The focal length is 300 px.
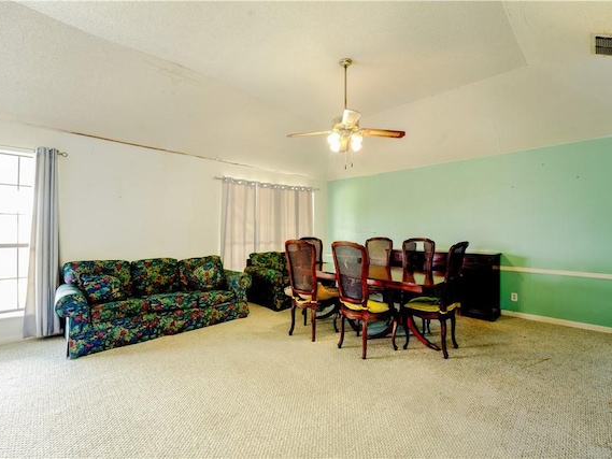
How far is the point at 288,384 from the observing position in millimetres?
2477

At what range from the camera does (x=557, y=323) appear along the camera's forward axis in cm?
398

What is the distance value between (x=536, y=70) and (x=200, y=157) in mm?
4624

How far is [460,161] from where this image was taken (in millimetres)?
4903

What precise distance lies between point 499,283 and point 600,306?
1.10 metres

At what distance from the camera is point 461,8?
2.39 m

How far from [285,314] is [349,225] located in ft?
9.04

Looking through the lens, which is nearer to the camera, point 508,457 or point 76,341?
point 508,457

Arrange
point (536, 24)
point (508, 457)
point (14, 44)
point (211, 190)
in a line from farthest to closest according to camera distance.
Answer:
point (211, 190) → point (14, 44) → point (536, 24) → point (508, 457)

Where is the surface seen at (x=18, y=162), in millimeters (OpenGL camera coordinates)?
(-3505, 814, -3727)

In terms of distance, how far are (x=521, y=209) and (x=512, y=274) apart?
97cm

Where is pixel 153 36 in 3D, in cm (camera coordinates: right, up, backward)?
(-145, 184, -288)

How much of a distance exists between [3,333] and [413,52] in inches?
210

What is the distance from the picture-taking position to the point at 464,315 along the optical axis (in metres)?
4.39

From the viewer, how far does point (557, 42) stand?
8.05 feet

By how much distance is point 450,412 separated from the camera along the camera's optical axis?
2.06m

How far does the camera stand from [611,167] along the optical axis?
12.0ft

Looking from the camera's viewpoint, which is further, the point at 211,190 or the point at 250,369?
the point at 211,190

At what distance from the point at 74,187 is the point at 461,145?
17.8 feet

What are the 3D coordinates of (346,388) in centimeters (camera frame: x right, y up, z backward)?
(33, -127, -239)

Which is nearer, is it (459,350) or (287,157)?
(459,350)

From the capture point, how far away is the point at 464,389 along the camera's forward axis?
2.35 meters

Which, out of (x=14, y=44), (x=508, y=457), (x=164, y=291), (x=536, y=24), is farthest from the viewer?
(x=164, y=291)
